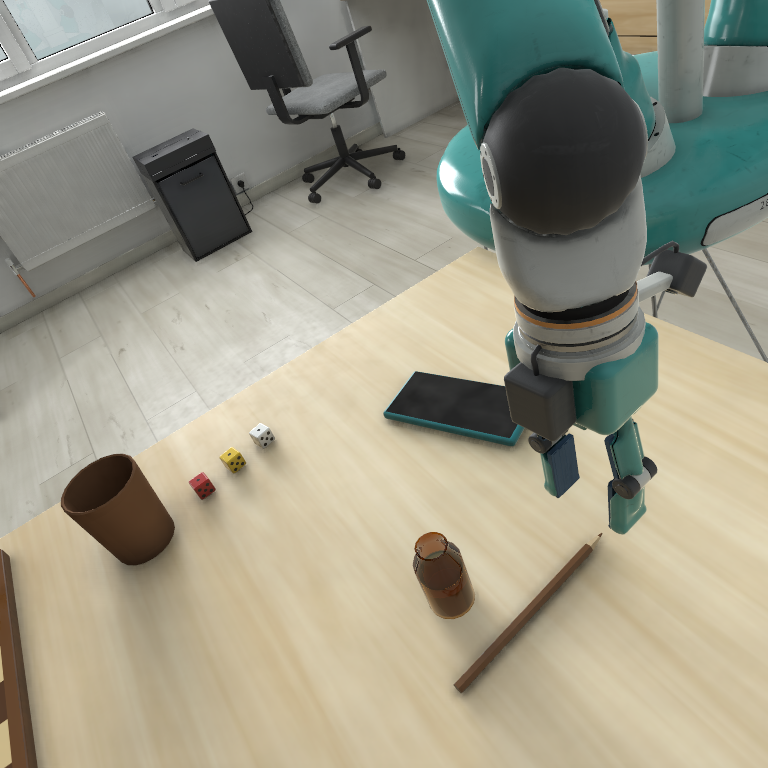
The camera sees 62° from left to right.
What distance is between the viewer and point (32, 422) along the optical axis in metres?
2.39

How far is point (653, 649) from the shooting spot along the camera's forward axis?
0.41 metres

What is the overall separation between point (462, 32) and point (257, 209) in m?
3.29

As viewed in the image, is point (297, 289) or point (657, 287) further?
point (297, 289)

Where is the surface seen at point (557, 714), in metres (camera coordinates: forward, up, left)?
(0.402, -0.208, -0.109)

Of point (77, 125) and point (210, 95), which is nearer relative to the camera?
point (77, 125)

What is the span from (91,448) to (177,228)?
50.01 inches

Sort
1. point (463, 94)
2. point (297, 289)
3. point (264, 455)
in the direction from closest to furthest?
point (463, 94)
point (264, 455)
point (297, 289)

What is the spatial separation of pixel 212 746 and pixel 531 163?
43.3 cm

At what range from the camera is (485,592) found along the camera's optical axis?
47.9cm

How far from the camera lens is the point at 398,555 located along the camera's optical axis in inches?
20.76

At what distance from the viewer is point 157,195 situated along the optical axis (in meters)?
2.96

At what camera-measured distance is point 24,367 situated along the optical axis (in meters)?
2.77

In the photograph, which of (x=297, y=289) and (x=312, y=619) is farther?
(x=297, y=289)

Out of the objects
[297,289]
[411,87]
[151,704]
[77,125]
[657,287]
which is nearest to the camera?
[657,287]

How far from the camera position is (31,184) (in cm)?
286.4

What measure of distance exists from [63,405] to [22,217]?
1.05 m

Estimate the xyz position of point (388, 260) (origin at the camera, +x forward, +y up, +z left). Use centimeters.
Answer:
(255.1, 49.3, -1.8)

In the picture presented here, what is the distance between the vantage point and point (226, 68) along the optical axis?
3175 mm

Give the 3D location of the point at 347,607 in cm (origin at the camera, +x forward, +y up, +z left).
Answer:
(50.4, -17.6, 2.9)

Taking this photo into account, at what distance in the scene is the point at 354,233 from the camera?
283.2 centimetres

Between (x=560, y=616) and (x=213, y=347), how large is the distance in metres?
2.14

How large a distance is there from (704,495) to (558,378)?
0.23 metres
